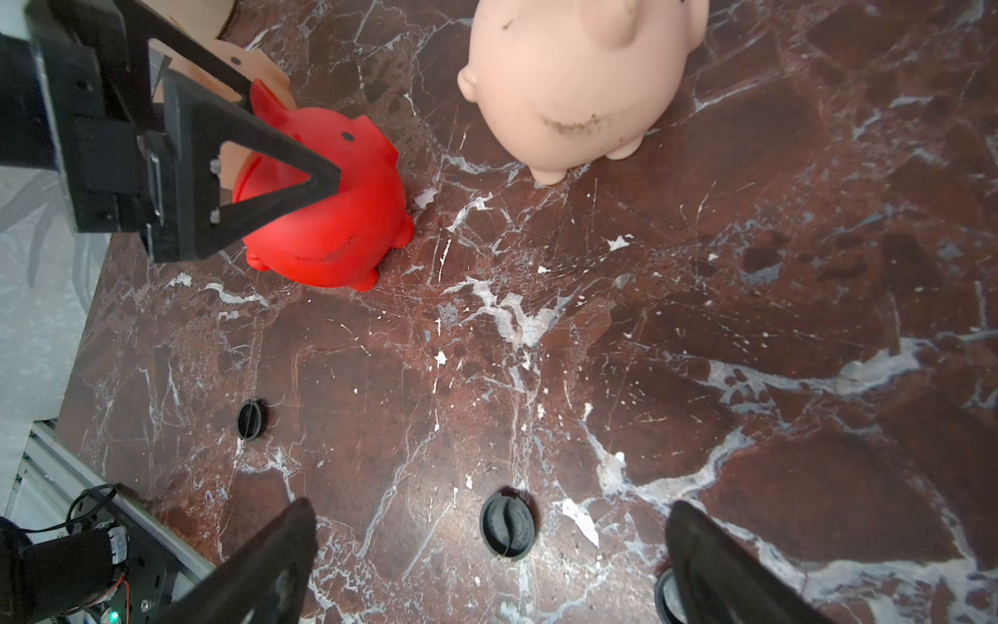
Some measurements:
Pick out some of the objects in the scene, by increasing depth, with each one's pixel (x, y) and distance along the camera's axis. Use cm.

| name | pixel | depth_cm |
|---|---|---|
| pink piggy bank | [561, 85] | 16.5 |
| black plastic cap | [507, 521] | 22.2 |
| black plastic cap | [251, 421] | 32.5 |

